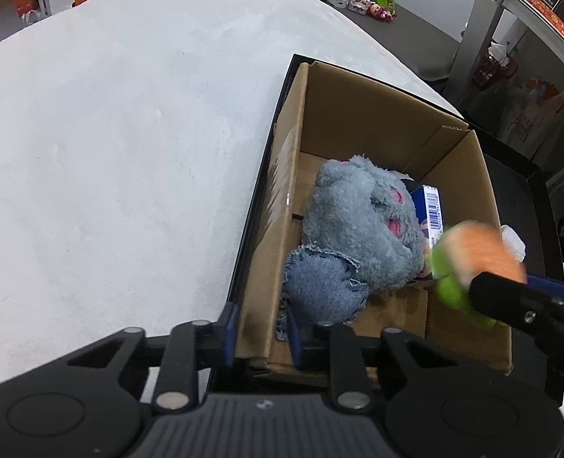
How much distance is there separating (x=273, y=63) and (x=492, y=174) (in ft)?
1.037

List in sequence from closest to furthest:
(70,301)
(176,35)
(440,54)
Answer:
(70,301)
(176,35)
(440,54)

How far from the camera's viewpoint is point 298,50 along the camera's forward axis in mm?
357

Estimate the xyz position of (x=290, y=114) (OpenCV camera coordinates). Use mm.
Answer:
(6, -66, 170)

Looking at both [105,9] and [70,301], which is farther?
[105,9]

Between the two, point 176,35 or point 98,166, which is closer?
point 98,166

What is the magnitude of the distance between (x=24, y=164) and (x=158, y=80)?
16.7 cm

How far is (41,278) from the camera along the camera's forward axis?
0.178 metres

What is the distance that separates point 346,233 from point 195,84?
0.770ft

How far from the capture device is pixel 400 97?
0.205 metres

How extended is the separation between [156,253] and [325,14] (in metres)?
0.463

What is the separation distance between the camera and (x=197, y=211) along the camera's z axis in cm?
23.0

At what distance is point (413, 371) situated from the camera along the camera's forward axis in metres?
0.067

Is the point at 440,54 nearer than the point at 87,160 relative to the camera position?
No

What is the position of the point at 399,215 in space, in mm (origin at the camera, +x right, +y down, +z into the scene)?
(76, -9, 189)

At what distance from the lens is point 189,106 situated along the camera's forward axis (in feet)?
0.908

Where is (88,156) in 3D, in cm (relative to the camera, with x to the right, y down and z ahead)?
(-17.1, -6.7, 23.1)

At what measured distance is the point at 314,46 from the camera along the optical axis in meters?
0.369

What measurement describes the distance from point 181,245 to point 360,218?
0.413ft

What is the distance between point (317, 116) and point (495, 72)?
20.10 inches

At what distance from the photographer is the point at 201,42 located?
13.02 inches

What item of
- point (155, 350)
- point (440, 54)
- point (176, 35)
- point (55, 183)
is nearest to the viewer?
point (155, 350)

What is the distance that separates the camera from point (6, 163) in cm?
20.9
